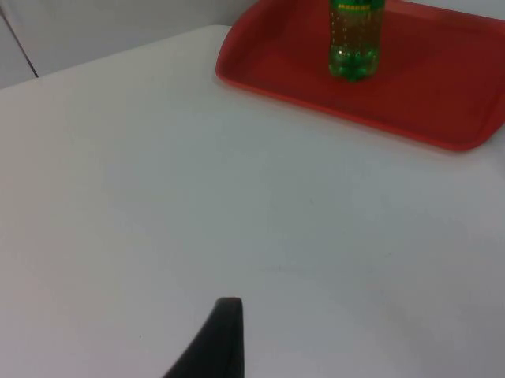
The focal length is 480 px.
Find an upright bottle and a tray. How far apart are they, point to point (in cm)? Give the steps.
Upright bottle: at (356, 40), depth ≈ 57.8 cm
Tray: at (441, 110), depth ≈ 56.7 cm
Offset across the image ≈ 12.9 cm
Depth offset = 57.8 − 56.7 = 1.1 cm
Distance = √(offset across the image² + depth offset²) = √(12.9² + 1.1²) = 12.9 cm
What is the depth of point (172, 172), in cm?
55.3
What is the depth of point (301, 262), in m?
0.458
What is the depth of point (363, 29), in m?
0.567
